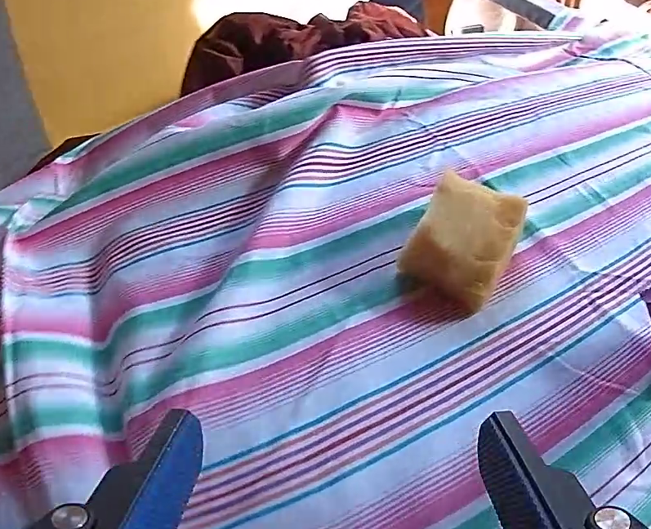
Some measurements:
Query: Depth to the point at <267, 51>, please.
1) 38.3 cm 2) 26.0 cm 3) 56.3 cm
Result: 3)
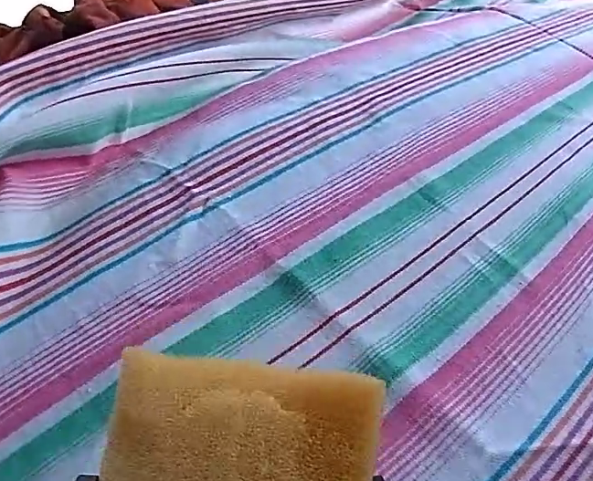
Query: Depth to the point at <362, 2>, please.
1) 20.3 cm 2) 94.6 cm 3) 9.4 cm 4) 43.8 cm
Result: 4)
